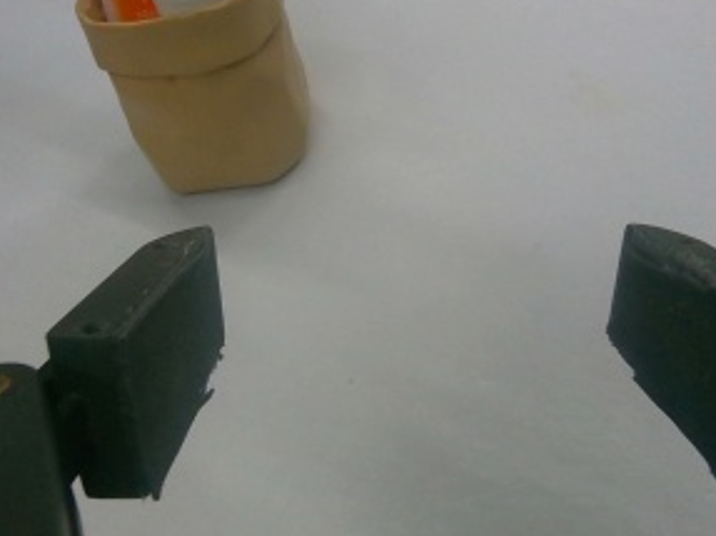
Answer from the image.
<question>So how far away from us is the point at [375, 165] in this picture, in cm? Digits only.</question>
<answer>22.8</answer>
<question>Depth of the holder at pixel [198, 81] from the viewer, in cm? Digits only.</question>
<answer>18.2</answer>
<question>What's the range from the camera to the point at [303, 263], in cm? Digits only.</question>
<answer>19.9</answer>
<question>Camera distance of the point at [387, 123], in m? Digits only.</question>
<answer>0.244</answer>
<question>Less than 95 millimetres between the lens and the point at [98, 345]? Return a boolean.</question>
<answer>True</answer>
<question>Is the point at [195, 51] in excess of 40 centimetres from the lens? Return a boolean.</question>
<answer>False</answer>
